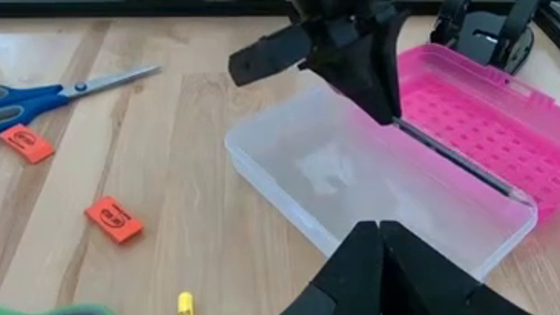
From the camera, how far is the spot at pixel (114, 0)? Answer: 60.4 centimetres
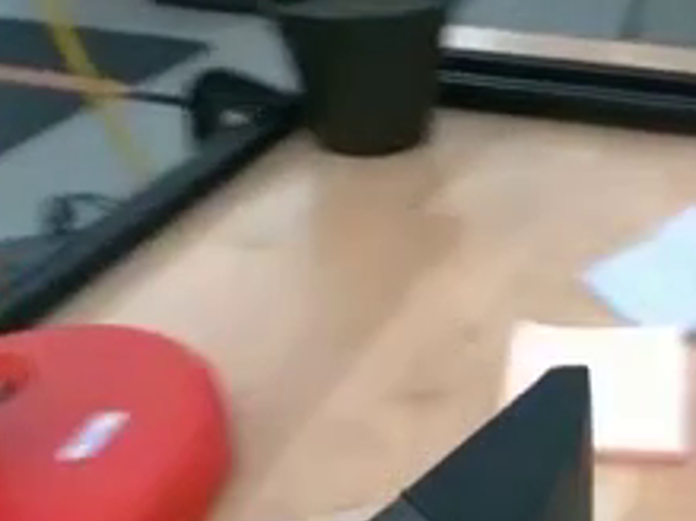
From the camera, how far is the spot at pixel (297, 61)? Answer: 66.5 centimetres
